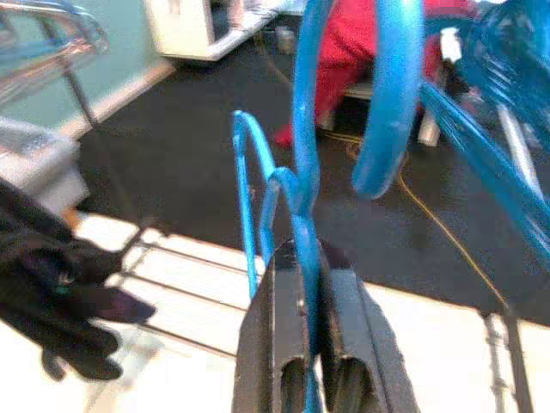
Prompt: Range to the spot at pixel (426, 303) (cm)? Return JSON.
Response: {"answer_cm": 86.9}

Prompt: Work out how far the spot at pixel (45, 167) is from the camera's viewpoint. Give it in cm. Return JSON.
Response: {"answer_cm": 90.7}

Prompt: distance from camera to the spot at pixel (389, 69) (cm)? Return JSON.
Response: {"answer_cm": 6.2}

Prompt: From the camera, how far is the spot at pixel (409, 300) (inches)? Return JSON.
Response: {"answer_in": 34.5}

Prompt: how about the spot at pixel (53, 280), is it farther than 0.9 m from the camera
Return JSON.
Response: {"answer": false}

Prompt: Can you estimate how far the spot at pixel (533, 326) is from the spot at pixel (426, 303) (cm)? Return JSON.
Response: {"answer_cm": 23.2}

